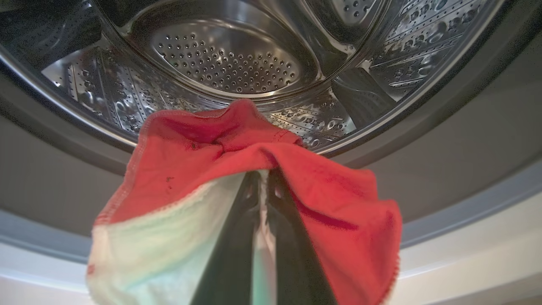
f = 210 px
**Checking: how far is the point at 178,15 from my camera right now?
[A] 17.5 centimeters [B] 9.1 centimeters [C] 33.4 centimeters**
[C] 33.4 centimeters

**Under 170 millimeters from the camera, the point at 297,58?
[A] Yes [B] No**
[B] No

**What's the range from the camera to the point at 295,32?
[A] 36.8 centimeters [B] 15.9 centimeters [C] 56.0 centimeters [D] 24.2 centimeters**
[A] 36.8 centimeters

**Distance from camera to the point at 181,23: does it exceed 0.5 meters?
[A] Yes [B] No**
[B] No

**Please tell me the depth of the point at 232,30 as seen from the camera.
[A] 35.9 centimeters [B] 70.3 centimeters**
[A] 35.9 centimeters

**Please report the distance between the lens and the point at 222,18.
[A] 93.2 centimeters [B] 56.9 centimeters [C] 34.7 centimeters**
[C] 34.7 centimeters

